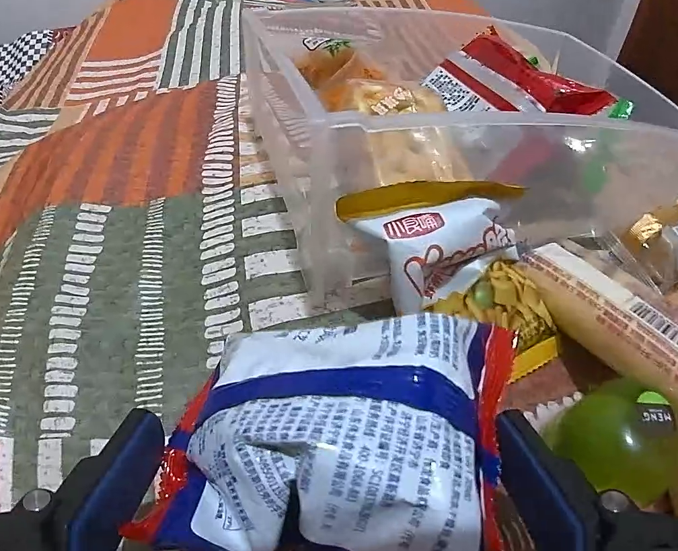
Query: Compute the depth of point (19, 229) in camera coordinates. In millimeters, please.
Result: 178
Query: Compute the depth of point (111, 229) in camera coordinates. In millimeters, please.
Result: 185
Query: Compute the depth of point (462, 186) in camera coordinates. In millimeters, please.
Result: 133
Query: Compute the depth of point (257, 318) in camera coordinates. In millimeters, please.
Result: 156
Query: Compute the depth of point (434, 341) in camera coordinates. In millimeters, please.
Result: 93
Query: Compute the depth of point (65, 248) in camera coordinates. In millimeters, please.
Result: 171
